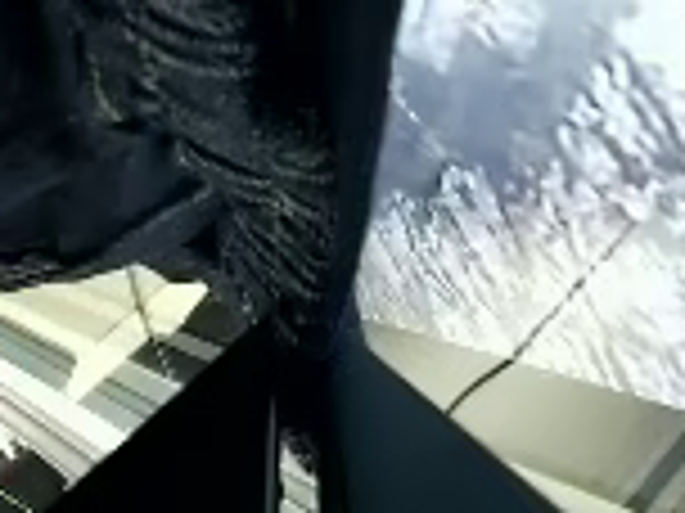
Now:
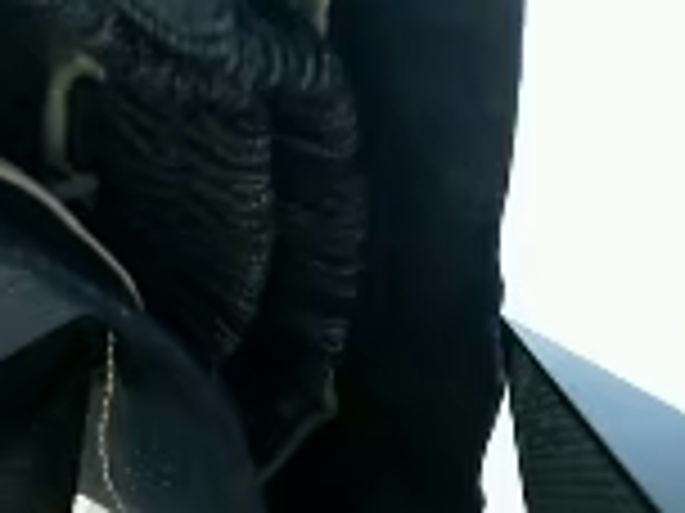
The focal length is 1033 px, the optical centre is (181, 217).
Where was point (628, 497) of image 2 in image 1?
on the gripper
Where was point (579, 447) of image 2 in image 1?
on the gripper
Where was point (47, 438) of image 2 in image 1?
on the gripper
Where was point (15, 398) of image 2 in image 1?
on the gripper
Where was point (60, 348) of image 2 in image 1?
on the gripper
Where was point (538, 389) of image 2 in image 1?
on the gripper
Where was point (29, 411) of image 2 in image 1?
on the gripper
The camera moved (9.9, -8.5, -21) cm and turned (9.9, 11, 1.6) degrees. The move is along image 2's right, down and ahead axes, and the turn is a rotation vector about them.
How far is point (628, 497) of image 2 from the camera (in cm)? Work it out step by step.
Match in image 1: it moves with the camera, so can't triangulate
Depth ~ 11.4 cm
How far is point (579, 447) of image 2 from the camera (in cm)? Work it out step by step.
Match in image 1: it moves with the camera, so can't triangulate
Depth ~ 12.7 cm
